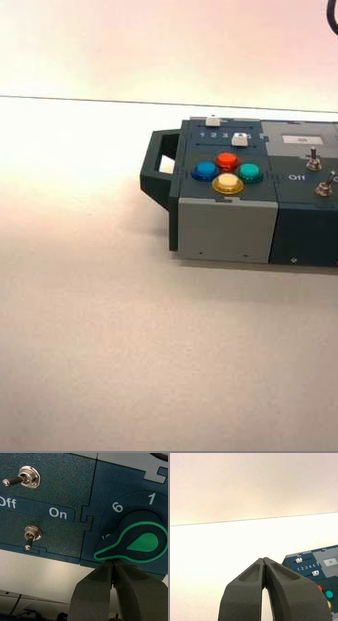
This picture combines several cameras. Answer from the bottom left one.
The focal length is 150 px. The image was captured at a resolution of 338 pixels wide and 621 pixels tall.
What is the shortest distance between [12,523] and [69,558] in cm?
6.5

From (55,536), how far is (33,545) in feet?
0.098

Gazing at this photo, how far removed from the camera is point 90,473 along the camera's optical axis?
11.3 cm

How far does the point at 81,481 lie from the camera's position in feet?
0.386

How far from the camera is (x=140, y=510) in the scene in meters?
0.120

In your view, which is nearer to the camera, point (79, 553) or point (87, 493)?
point (87, 493)

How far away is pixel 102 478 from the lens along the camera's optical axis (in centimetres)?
11.3

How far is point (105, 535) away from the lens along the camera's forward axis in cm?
14.2

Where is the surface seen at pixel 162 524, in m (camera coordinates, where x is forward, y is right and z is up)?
(0.115, 0.065, 0.010)

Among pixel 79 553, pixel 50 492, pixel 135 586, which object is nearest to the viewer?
pixel 135 586

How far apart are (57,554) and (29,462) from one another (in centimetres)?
9.1

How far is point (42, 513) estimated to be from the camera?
0.140 meters

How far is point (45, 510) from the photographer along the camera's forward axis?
13.8 centimetres

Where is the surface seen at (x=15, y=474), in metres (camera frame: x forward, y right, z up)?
(0.124, -0.053, 0.049)

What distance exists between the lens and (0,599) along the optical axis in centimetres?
54.9

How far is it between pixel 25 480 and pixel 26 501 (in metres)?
0.022

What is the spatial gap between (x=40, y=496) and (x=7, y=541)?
0.220 ft

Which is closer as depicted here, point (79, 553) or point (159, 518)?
point (159, 518)

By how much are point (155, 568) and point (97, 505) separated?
0.311 ft

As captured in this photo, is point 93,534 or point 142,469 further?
point 93,534

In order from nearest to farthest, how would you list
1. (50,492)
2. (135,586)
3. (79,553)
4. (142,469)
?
(135,586)
(142,469)
(50,492)
(79,553)

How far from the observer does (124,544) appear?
0.118m

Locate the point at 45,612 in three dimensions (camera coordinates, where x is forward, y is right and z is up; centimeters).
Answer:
(54.5, -13.4, -26.5)
